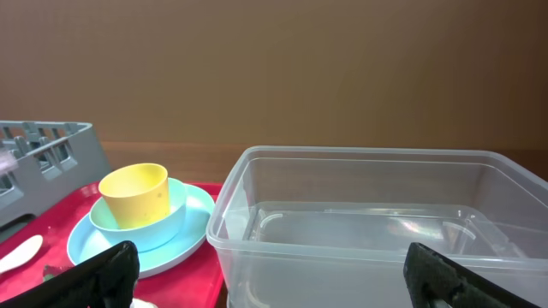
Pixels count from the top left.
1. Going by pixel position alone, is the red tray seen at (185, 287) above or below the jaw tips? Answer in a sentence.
In the image, the red tray seen at (185, 287) is below the jaw tips.
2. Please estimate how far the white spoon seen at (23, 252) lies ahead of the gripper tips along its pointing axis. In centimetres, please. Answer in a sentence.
The remaining forward travel before the fingers are even with the white spoon seen at (23, 252) is 18.7 cm.
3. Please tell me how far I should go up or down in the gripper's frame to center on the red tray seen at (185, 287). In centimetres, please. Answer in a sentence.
The up/down move of the end effector in its own frame that lines it up with the red tray seen at (185, 287) is 18.5 cm down.
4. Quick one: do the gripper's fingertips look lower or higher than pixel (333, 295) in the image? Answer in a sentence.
The gripper's fingertips are higher in the image.
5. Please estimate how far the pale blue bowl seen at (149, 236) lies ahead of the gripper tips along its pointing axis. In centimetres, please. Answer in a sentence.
The remaining forward travel before the fingers are even with the pale blue bowl seen at (149, 236) is 17.5 cm.
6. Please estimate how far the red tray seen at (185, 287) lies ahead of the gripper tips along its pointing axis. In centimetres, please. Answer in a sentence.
The remaining forward travel before the fingers are even with the red tray seen at (185, 287) is 13.9 cm.
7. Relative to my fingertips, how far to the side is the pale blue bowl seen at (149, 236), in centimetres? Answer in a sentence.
Centering the tool tip on the pale blue bowl seen at (149, 236) calls for a sideways translation of 14.1 cm to the left.
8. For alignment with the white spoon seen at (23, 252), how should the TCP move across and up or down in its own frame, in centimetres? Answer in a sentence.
To line the gripper up with the white spoon seen at (23, 252) in its own frame, it should move 31.0 cm to the left and 18.5 cm down.
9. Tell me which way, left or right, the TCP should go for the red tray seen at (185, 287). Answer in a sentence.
The lateral correction needed for the red tray seen at (185, 287) is to the left.
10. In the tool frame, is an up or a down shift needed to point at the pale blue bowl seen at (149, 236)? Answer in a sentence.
In gripper coordinates, the vertical direction toward the pale blue bowl seen at (149, 236) is down.
